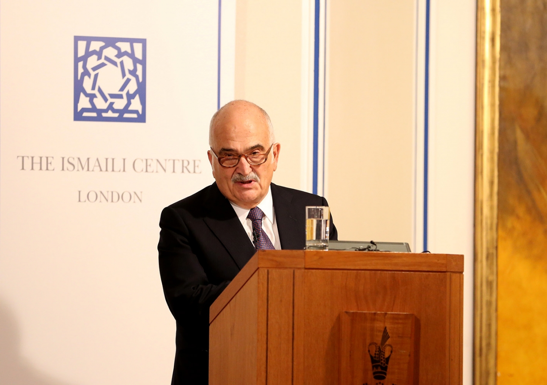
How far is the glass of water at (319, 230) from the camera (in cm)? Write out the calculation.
Opposite edges: (317, 206), (317, 249)
Real size ≈ 9.4 cm
Size in pixels = 249 − 206 = 43 px
Focal length ≈ 2520 px
Depth = focal length × real size ÷ size in pixels = 2520 × 9.4 ÷ 43 = 550.9 cm
